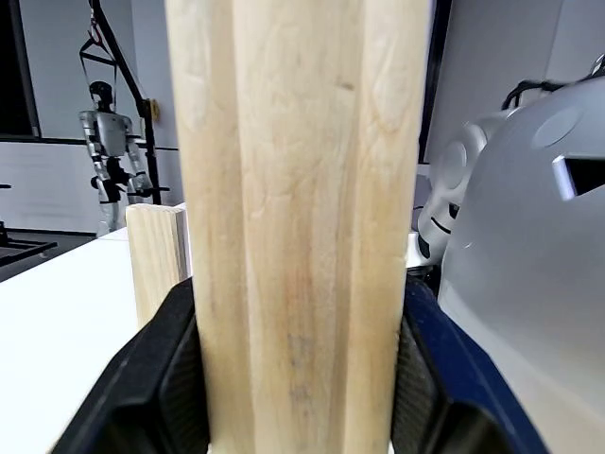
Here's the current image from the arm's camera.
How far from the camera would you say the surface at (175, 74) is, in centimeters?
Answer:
Somewhere near 5.6 centimeters.
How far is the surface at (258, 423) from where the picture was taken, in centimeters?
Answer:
The camera is 6.7 centimeters from the surface at (258, 423).
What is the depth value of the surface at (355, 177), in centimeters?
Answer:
Looks like 5.7 centimeters.
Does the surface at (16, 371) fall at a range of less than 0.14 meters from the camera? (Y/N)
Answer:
N
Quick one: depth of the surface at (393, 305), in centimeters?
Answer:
Its depth is about 6.1 centimeters.
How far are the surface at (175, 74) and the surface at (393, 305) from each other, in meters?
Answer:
Best guess: 0.064 meters.
